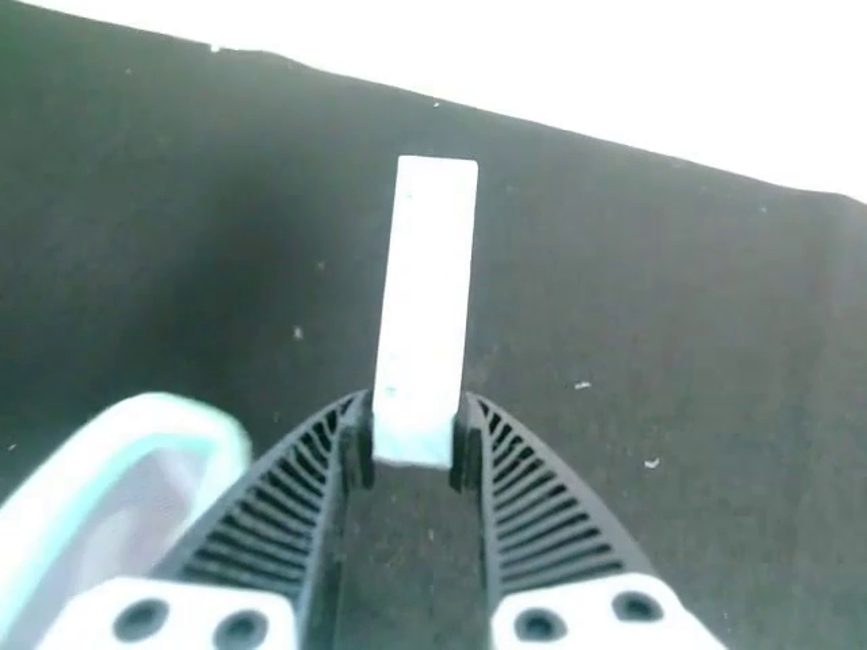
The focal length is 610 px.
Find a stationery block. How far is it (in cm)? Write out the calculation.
Location: (427, 299)
Endpoints: (409, 463), (440, 158)
Apparent span = sqrt((440 - 409)**2 + (463 - 158)**2) = 307 px
Real span ~ 7.1 cm
Distance from the camera = focal length * real span / apparent span = 610 * 7.1 / 307 = 14.1 cm
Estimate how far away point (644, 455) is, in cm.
36.1
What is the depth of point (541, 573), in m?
0.087
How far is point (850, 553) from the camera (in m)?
0.334
